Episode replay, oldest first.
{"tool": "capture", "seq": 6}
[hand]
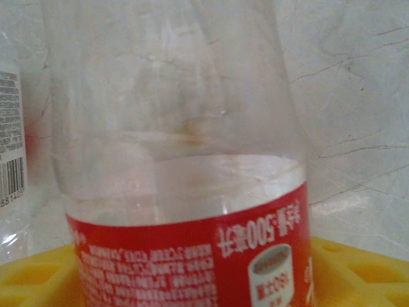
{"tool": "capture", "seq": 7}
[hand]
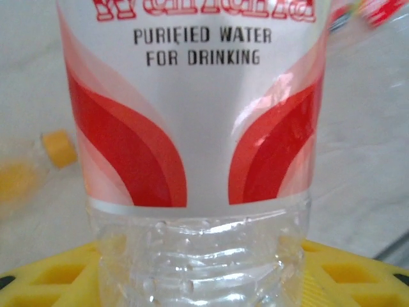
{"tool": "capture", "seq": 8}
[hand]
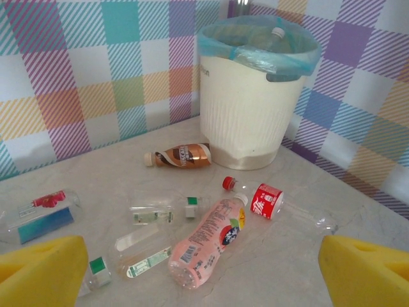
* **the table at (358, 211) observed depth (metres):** 0.563
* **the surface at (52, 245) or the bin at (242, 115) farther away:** bin at (242, 115)
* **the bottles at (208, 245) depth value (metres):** 0.398
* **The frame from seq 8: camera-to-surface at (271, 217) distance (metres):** 0.506
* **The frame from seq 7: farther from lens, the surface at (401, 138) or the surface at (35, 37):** surface at (401, 138)
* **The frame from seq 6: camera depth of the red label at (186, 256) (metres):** 0.050
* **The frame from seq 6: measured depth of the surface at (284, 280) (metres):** 0.057
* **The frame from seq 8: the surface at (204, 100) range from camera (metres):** 0.597
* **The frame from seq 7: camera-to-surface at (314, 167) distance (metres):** 0.302
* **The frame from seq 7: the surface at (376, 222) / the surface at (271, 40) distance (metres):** 0.341
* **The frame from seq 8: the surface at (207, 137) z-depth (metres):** 0.646
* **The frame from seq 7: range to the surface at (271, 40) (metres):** 0.056
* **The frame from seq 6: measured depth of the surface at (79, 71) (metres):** 0.096
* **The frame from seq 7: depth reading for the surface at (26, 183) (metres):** 0.223
